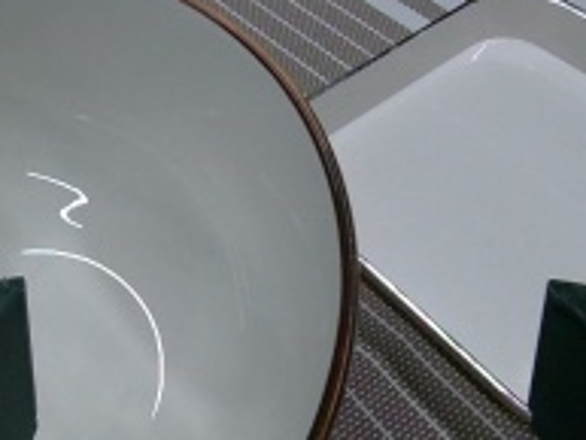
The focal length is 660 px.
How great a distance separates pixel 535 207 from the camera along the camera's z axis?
24.4 centimetres

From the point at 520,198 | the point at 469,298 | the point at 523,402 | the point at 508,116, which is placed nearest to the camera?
the point at 523,402

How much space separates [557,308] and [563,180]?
0.18 metres

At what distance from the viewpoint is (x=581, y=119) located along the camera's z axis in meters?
0.27

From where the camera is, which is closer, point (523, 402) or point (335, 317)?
point (335, 317)

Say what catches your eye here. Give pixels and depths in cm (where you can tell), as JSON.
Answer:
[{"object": "bowl", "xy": [83, 210]}, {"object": "tray", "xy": [566, 195], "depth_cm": 24.8}]

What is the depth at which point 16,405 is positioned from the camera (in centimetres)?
8.1

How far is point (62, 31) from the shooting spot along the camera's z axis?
11.9 centimetres

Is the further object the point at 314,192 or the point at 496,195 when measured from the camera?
the point at 496,195

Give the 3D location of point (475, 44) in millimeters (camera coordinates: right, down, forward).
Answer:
(76, -74, 294)

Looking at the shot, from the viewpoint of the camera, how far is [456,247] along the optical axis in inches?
9.15

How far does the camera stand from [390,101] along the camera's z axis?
273 millimetres

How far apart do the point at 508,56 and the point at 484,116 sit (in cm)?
3.8

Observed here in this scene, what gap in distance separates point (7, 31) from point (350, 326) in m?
0.09

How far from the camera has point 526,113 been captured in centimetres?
27.1

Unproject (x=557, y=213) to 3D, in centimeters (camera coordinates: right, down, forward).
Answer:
(9.2, -0.2, 24.3)

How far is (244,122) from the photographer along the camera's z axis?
110 millimetres

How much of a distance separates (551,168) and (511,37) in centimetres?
7.1
